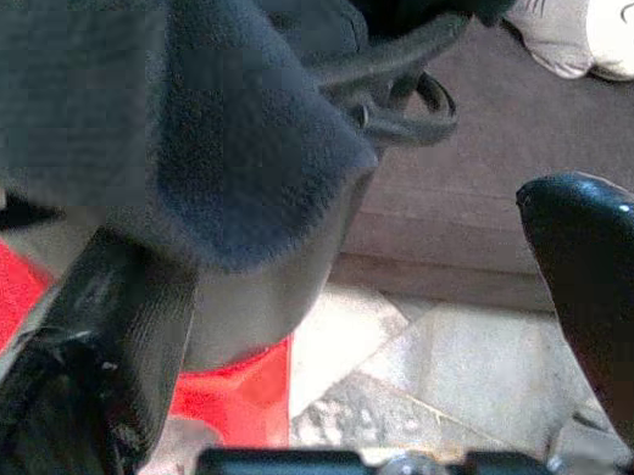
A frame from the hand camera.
Estimate how far from the lens point (222, 112) is. Use a full sentence.
The camera is separated from point (222, 112) by 64 mm.

What distance is point (220, 61) from the camera at? Use a full sentence.
The range from the camera to point (220, 61) is 64 mm.

Report the depth value at point (399, 398). Use a full sentence.
Relative to the camera, point (399, 398) sits at a depth of 785 mm.

